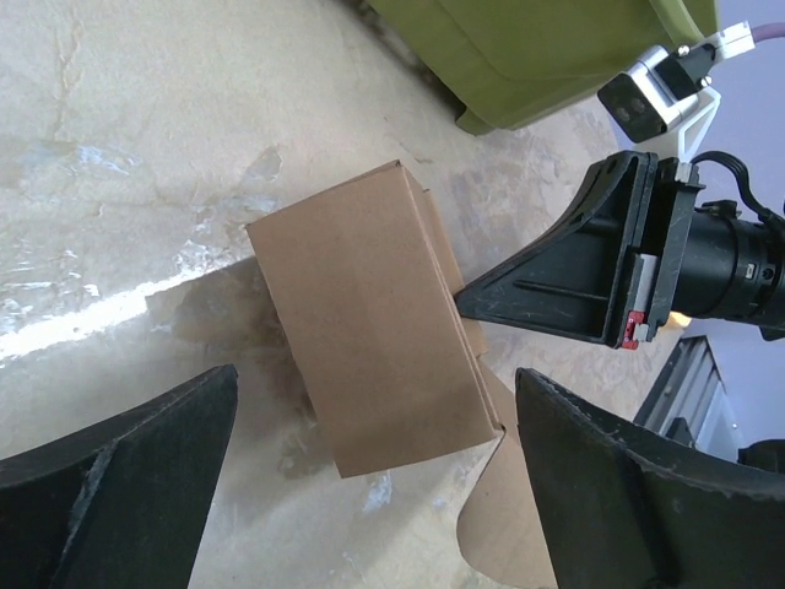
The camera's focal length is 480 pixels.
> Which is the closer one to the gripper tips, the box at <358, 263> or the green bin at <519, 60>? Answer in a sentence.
The jaws are nearer to one of the box at <358, 263> and the green bin at <519, 60>, namely the box.
